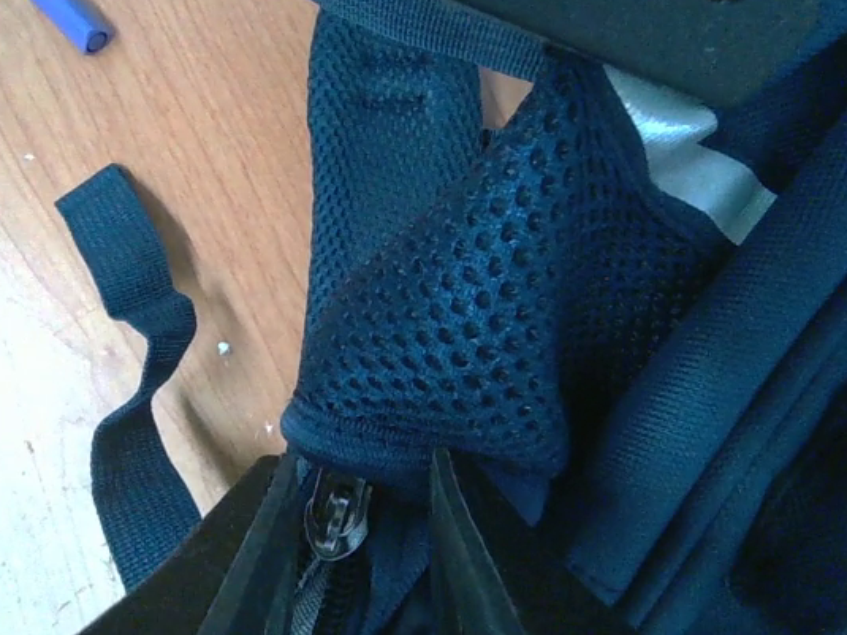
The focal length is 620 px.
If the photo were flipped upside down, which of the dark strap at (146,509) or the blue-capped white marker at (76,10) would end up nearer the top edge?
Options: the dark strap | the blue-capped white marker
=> the dark strap
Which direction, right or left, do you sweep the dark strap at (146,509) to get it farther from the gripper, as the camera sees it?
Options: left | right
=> left
